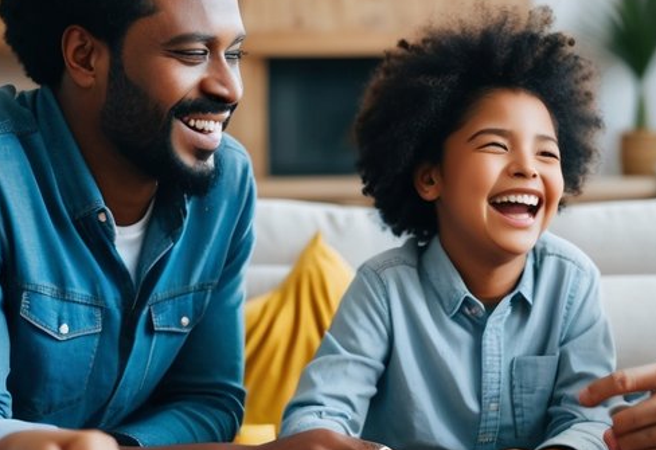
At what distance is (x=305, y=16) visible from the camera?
6.63 meters

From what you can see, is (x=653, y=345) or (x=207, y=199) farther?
(x=653, y=345)

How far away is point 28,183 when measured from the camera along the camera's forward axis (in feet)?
5.98

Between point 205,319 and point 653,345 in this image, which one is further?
point 653,345

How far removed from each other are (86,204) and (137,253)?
0.11m

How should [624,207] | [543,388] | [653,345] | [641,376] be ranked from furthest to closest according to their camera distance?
[624,207] > [653,345] > [543,388] > [641,376]

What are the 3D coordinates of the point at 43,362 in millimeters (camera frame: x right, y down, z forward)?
(-368, 178, 1829)

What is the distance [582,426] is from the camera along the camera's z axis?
5.25 ft

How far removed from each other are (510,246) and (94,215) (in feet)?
1.81

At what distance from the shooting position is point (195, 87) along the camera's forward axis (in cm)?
189

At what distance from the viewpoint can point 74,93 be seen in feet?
6.45

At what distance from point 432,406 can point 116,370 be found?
0.43 m

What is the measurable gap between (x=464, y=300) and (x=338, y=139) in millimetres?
5108

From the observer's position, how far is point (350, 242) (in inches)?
117

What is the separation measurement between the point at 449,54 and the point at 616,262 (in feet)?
3.85

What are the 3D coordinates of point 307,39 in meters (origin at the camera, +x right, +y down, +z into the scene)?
(-0.10, -0.89, 6.60)

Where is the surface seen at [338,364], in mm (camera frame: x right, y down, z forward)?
(14, 177, 1748)

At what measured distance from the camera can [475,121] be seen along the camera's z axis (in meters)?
1.86

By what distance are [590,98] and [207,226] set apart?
0.60 m

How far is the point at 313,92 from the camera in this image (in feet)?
22.5

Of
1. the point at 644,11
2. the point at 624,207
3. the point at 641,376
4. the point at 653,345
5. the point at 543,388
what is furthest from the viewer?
the point at 644,11

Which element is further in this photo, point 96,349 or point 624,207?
point 624,207

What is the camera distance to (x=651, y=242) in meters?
2.98
